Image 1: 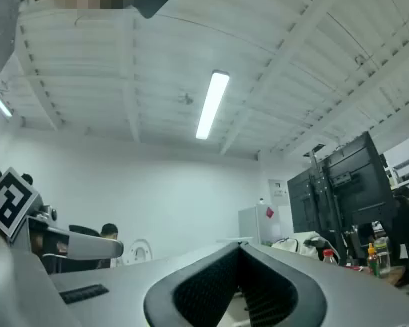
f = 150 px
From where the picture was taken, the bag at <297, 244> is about 0.7 metres away.
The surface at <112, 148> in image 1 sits 2.9 metres from the camera.
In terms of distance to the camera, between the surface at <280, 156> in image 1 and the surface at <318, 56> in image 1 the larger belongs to the surface at <280, 156> in image 1.
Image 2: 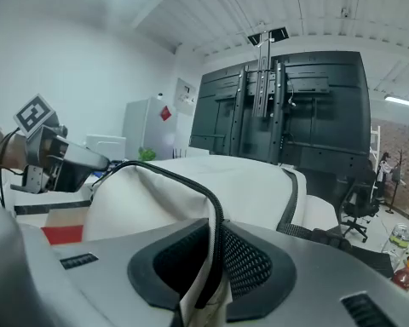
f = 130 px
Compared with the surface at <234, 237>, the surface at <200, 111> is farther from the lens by 1.0 metres.
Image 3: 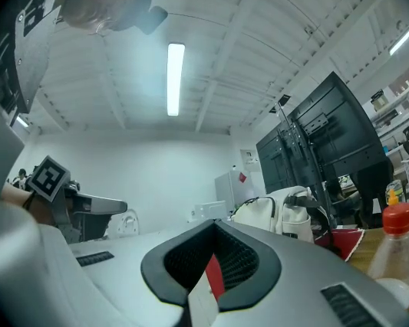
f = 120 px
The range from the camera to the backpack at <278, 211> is 0.3 metres.
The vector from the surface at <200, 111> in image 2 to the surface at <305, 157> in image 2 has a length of 0.9 metres.
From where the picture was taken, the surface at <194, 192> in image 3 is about 2.3 metres away.
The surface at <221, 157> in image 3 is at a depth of 2.7 metres.
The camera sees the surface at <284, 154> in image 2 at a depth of 0.6 metres.
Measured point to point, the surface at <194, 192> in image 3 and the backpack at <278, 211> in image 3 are 2.1 metres apart.
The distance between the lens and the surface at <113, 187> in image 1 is 2.6 metres.
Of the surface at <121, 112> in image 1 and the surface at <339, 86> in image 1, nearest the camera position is the surface at <339, 86> in image 1.
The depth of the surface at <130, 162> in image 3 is 2.3 metres.
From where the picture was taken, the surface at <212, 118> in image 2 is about 0.9 metres away.
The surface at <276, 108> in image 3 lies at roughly 0.9 metres from the camera.
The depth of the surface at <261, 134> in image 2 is 0.6 metres.
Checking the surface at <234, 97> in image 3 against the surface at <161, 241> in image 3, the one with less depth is the surface at <161, 241> in image 3.
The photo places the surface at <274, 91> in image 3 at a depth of 2.0 metres.
